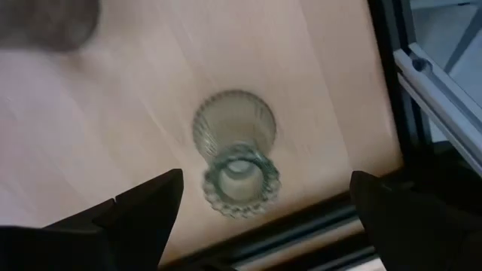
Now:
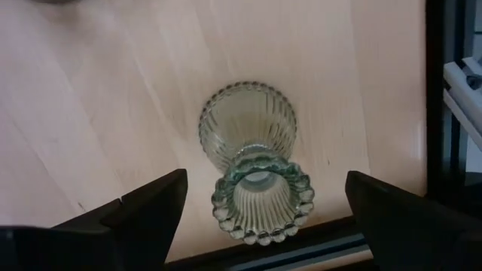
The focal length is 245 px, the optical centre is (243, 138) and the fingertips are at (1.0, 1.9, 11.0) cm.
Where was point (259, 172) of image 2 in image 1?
[235, 161]
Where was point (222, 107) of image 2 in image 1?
[209, 115]
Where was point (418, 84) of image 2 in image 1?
[375, 71]
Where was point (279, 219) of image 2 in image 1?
[258, 196]
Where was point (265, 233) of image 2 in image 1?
[247, 208]
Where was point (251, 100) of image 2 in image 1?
[232, 106]
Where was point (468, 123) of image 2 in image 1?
[422, 103]
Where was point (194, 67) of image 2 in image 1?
[182, 86]
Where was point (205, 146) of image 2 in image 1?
[199, 149]
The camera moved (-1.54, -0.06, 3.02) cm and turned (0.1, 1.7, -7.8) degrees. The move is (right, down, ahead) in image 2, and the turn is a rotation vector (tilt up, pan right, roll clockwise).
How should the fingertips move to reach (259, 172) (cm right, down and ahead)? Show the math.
Match in image 1: (235, 161)
Lens distortion: small
Corrected for the turn = (235, 161) rotated by (-0.1, -1.7, 7.8) degrees = (225, 160)
Disparity in x = 225 - 259 = -34 px
Pixels from centre = 225 - 243 = -18 px
Depth = (focal length × move right - pixels from centre × move ahead) / disparity = (245 × (-1.54) - (-18) × 3.02) / (-34) = (-377.3 - (-54.36)) / (-34) = -322.94 / (-34) = 9.5 cm
Right of the camera = (x - centre x) × depth / focal length = (259 - 243) × 9.5 / 245 = 0.6 cm
Down from the camera = (y - centre y) × depth / focal length = (172 - 138) × 9.5 / 245 = 1.3 cm
From the fingertips = (right, down, depth) - fingertips = (0.6, 1.3, 9.5) - (1.0, 1.9, 11.0) = (-0.4, -0.6, -1.5) cm
Between the fingers? maybe
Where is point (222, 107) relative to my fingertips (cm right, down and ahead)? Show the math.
Match in image 1: (209, 115)
Lens distortion: small
Corrected for the turn = (209, 115) rotated by (-0.1, -1.7, 7.8) degrees = (205, 110)
Disparity in x = 205 - 222 = -17 px
Pixels from centre = 205 - 243 = -38 px
Depth = (focal length × move right - pixels from centre × move ahead) / disparity = (245 × (-1.54) - (-38) × 3.02) / (-17) = (-377.3 - (-114.76)) / (-17) = -262.54 / (-17) = 15.4 cm
Right of the camera = (x - centre x) × depth / focal length = (222 - 243) × 15.4 / 245 = -1.3 cm
Down from the camera = (y - centre y) × depth / focal length = (107 - 138) × 15.4 / 245 = -1.9 cm
From the fingertips = (right, down, depth) - fingertips = (-1.3, -1.9, 15.4) - (1.0, 1.9, 11.0) = (-2.3, -3.8, 4.4) cm
Between the fingers? no
